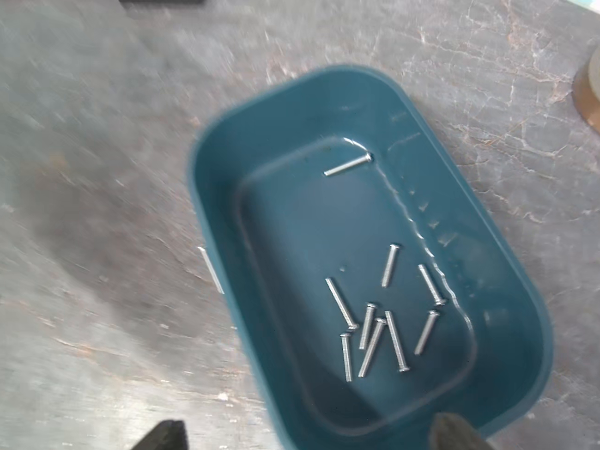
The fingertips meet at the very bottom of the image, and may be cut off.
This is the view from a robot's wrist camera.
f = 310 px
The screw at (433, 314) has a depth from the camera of 23.9 centimetres.
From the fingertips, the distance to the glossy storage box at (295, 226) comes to 19.3 centimetres.
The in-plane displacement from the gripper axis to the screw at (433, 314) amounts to 9.4 centimetres to the right and 5.0 centimetres down.
